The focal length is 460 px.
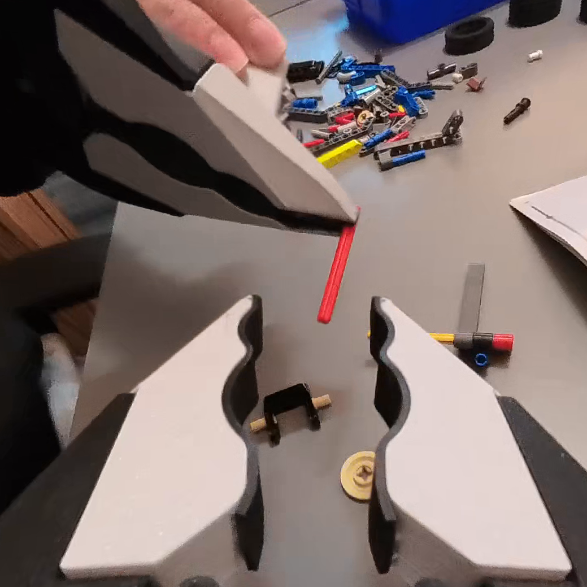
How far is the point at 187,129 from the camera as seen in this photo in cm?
14.7

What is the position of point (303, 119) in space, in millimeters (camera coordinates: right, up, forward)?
(12, 155, 439)

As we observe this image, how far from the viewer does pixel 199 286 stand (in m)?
0.315

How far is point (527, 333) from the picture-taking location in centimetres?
20.7

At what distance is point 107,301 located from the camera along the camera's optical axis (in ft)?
1.106

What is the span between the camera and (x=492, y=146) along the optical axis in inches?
12.64

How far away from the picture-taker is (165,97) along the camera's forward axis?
14.1cm

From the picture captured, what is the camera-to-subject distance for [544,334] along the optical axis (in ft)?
0.667

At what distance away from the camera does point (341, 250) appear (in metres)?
0.162

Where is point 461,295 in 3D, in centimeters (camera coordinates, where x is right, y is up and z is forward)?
(8.9, -0.3, 23.5)

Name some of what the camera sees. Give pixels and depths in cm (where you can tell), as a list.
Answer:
- red axle [334,275]: 15.9 cm
- tan gear [359,475]: 18.3 cm
- yellow axle [443,338]
- tan pin [323,402]: 21.0 cm
